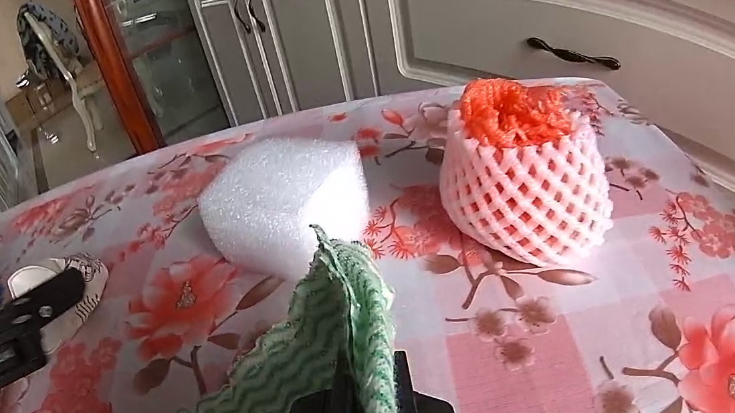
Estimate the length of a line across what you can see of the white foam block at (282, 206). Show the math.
Actual size ≈ 9.1 cm
Edges: (219, 250), (359, 153)
Size in the image = sqrt((359 - 219)^2 + (250 - 153)^2) = 170 px
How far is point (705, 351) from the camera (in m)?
0.144
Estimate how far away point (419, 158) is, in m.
0.279
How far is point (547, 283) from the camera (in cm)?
18.9
